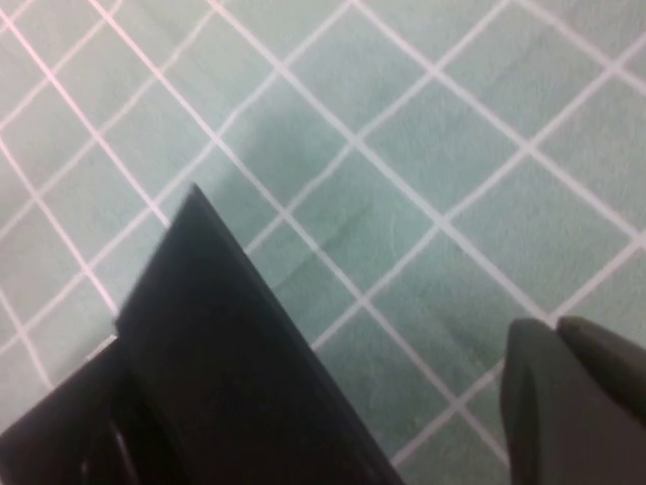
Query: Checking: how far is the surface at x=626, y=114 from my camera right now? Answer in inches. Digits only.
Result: 9.5
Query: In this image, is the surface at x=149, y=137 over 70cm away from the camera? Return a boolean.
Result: False
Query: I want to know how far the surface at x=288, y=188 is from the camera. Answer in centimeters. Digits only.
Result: 27.8
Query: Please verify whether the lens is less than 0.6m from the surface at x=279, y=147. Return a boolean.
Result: True
